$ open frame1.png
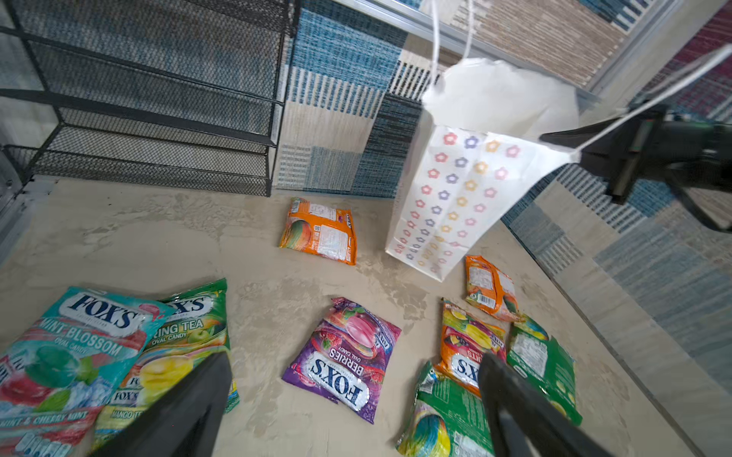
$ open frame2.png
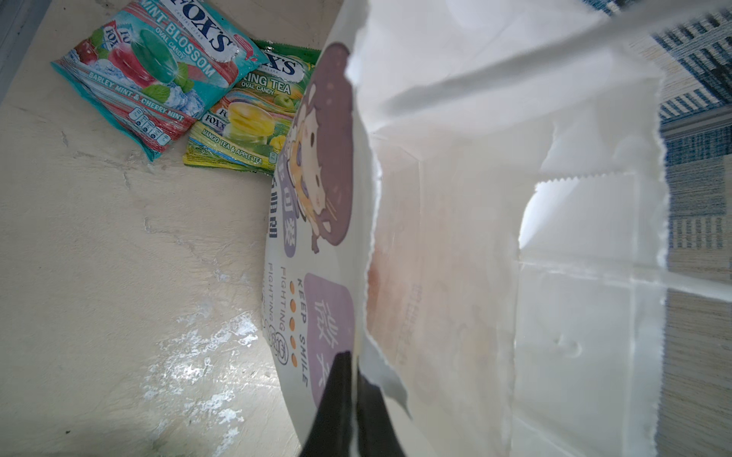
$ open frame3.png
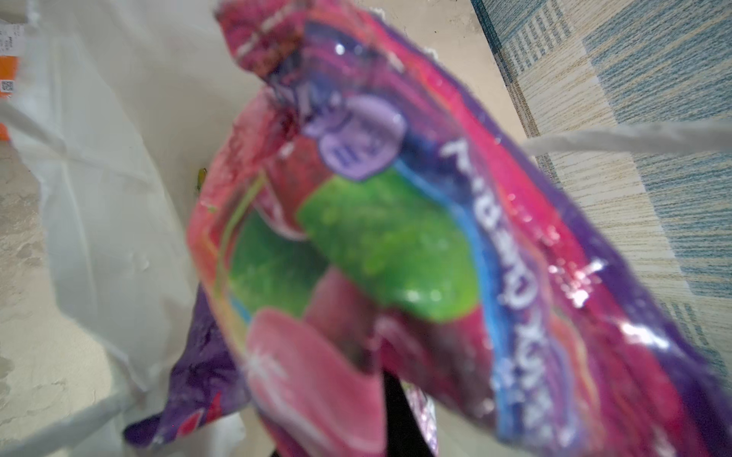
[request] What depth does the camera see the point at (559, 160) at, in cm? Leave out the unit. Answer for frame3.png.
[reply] 48.3
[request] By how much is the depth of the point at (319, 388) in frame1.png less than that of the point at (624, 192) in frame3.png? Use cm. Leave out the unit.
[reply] 6.9
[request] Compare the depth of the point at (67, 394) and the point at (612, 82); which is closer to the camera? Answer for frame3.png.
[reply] point at (67, 394)
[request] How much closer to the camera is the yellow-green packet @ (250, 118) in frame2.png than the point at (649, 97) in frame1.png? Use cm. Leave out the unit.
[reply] 30.2
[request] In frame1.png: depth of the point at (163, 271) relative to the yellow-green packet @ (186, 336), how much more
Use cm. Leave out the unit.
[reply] 7.1
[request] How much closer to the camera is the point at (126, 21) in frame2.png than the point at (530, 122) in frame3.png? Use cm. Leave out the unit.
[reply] 24.2
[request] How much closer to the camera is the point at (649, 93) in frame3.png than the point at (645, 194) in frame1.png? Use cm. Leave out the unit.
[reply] 24.0
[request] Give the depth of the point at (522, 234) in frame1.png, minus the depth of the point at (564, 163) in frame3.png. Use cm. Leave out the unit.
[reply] 37.5
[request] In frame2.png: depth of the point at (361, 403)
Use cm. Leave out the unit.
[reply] 7.0
